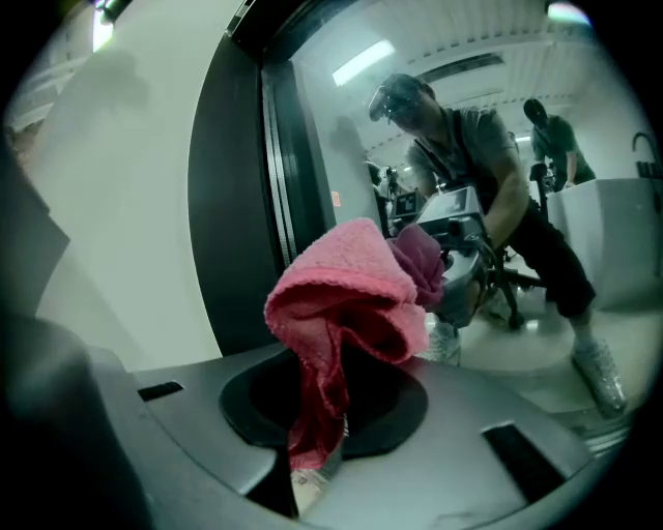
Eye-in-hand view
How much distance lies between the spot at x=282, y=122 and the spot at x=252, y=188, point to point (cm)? approximately 13.9 centimeters
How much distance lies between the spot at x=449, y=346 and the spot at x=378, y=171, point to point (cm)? approximately 183.8 centimeters
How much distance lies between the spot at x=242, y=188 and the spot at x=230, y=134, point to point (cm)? approximately 8.3 centimeters
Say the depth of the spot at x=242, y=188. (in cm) approximately 15.8 centimeters
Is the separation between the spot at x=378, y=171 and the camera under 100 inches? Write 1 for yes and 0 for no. 1
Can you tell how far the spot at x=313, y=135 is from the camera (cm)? approximately 24.7 centimeters
